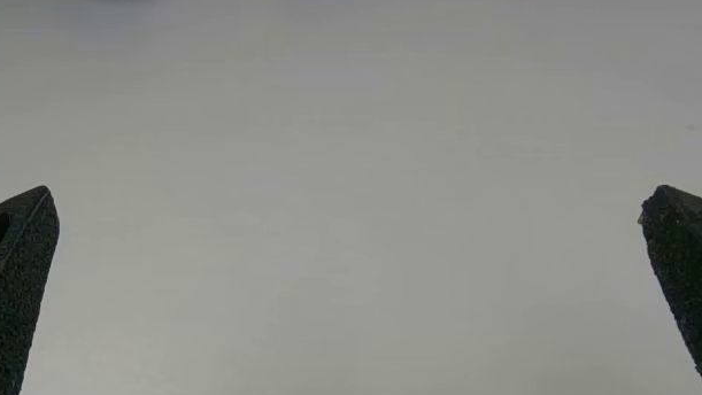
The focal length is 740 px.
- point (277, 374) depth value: 260 millimetres
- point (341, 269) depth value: 302 millimetres
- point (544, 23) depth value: 486 millimetres
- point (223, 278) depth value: 297 millimetres
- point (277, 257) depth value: 307 millimetres
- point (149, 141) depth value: 373 millimetres
